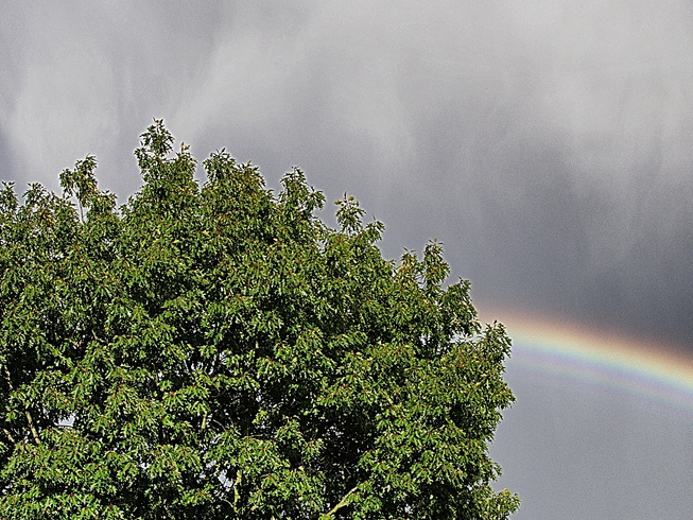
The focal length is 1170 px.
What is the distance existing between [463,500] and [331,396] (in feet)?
11.2

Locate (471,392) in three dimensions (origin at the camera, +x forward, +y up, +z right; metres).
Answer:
(20.06, -2.27, 2.14)

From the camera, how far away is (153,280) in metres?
18.2

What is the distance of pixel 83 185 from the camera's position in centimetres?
2150

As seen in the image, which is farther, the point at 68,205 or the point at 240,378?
the point at 68,205

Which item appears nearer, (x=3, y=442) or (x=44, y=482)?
(x=44, y=482)

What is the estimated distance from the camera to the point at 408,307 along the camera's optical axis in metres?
20.8

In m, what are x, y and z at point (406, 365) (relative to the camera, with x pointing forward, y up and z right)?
(19.14, -1.74, 0.98)

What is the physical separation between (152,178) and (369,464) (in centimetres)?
682

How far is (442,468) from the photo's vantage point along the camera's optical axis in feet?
60.7

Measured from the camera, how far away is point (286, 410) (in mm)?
19143

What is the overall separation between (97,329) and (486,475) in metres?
7.23

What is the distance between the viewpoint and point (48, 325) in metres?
18.5

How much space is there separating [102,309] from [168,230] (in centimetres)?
176

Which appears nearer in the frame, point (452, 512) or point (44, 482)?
point (44, 482)

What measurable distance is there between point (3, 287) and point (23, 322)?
1059 mm

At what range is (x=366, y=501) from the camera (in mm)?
18298

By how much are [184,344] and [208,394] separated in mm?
887

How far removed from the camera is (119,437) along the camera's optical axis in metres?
16.6

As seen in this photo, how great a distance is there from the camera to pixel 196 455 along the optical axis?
56.2 feet

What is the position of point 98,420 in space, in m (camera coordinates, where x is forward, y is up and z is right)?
(16.64, -2.31, -3.56)
